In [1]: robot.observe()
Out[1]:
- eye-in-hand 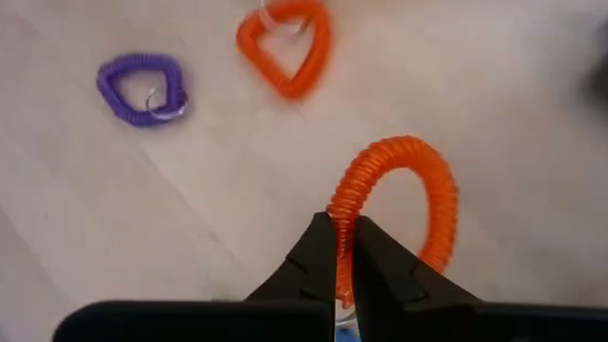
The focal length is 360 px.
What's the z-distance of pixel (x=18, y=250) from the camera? Around 20.5 cm.
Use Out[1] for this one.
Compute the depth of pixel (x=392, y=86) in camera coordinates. Around 17.1 cm.
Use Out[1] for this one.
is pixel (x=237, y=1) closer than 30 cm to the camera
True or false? True.
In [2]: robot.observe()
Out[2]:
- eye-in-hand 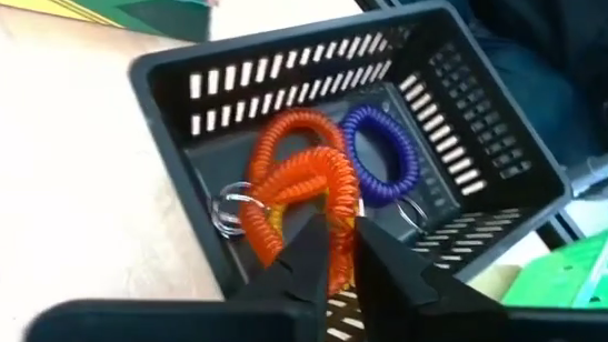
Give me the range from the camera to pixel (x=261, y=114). Around 17.1 cm.
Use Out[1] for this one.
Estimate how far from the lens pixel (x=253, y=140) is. Around 18.2 cm.
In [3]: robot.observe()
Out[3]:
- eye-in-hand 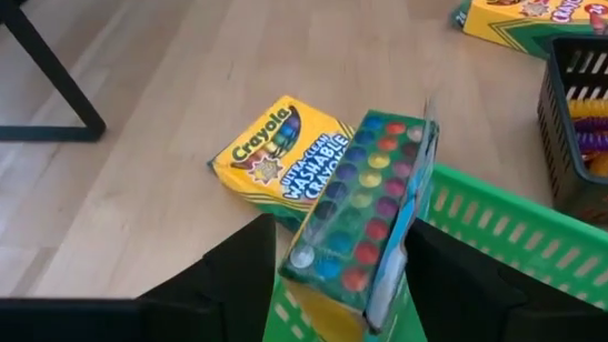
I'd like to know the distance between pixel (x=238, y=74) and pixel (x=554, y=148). Around 24.8 cm.
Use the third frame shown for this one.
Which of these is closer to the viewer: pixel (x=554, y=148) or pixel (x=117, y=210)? Pixel (x=554, y=148).
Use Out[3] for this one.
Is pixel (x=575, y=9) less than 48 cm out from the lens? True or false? True.
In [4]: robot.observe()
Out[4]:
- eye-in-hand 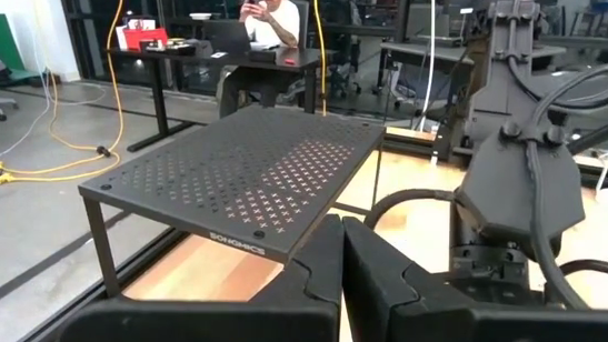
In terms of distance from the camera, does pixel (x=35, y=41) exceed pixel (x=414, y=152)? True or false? True.
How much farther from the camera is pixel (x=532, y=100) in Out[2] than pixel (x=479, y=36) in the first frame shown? 40.9 cm.
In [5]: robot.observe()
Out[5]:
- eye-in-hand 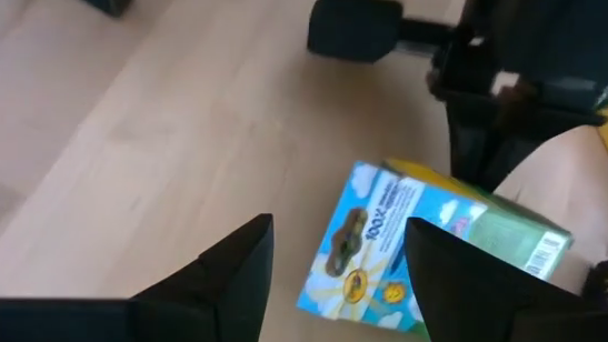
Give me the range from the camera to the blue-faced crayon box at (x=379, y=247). Around 16.3 cm.
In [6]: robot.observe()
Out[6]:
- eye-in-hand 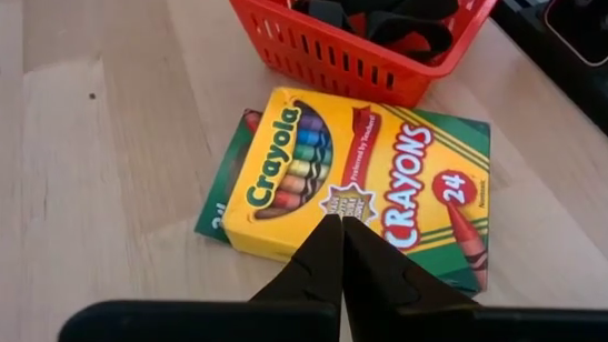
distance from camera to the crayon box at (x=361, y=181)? Around 15.0 cm.
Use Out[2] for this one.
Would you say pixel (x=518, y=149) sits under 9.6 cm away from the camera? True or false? False.
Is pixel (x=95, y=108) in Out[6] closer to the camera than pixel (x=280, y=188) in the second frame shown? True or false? False.
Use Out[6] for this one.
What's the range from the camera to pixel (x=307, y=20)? Around 16.1 cm.
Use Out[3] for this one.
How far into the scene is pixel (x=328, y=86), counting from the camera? Around 29.9 cm.
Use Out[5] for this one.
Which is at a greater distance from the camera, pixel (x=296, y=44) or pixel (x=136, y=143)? Pixel (x=296, y=44).
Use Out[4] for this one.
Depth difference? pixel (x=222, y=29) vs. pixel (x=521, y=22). Around 182.2 cm.
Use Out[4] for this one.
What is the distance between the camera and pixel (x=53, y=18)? Around 374.0 cm.
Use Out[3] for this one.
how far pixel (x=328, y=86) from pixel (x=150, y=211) Around 16.8 cm.
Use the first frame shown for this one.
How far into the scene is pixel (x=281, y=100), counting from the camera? Around 18.2 cm.
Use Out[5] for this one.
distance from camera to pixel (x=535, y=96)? Around 16.2 cm.
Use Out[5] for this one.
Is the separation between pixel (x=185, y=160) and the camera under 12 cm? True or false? False.
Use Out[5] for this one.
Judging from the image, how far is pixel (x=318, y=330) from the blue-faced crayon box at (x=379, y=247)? Around 6.3 cm.
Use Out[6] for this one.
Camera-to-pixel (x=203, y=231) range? Around 16.2 cm.
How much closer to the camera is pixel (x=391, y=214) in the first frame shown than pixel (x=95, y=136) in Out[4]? 274.4 cm.
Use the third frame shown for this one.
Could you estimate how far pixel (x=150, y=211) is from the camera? Around 25.1 cm.
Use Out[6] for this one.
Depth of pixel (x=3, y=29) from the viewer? Around 25.3 cm.
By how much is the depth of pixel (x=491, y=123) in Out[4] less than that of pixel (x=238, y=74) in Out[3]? 5.2 cm.
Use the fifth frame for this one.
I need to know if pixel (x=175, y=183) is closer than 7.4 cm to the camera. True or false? False.
